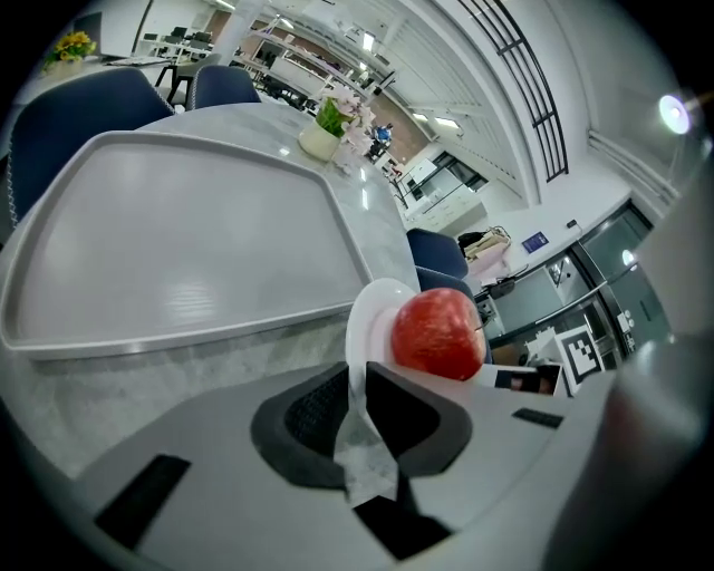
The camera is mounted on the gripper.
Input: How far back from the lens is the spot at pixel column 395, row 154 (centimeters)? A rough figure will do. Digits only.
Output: 531
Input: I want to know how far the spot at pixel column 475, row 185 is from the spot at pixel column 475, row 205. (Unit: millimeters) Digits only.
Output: 1531
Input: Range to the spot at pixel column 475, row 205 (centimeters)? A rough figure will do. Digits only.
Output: 294
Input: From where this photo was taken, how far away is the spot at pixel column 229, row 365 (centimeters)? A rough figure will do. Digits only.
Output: 11
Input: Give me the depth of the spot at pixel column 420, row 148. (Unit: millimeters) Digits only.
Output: 5057
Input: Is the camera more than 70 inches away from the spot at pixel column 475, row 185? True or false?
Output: true
